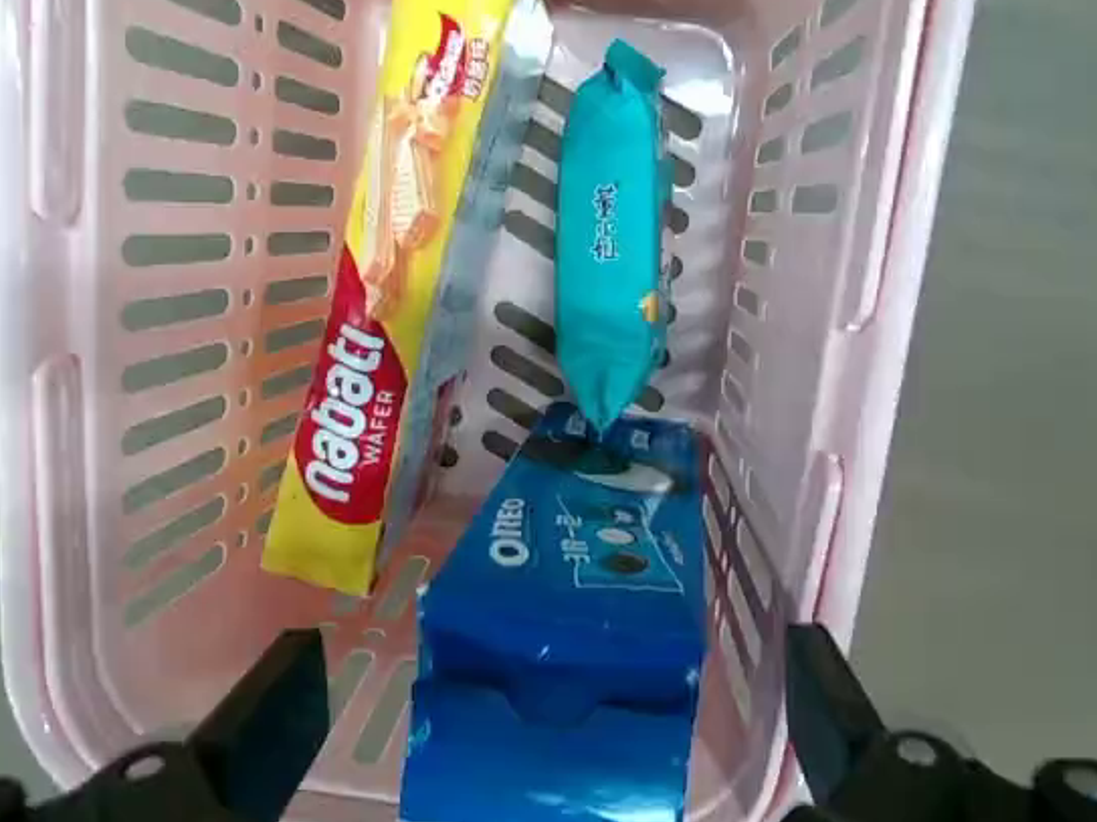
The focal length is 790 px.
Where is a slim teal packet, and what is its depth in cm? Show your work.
Location: (617, 263)
Opposite edges: (606, 429), (618, 41)
Apparent size = sqrt((618 - 606)^2 + (429 - 41)^2) = 388 px
Real size: about 13.1 cm
Distance from the camera = focal length * real size / apparent size = 790 * 13.1 / 388 = 26.7 cm
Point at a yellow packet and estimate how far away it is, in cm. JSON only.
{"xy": [388, 366], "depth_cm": 22.7}
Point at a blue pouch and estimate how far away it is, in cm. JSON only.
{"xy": [562, 679], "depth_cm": 15.6}
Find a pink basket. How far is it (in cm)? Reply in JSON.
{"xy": [75, 275], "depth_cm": 18.2}
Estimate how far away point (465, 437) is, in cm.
33.2
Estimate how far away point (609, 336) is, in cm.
27.4
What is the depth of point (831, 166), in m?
0.188
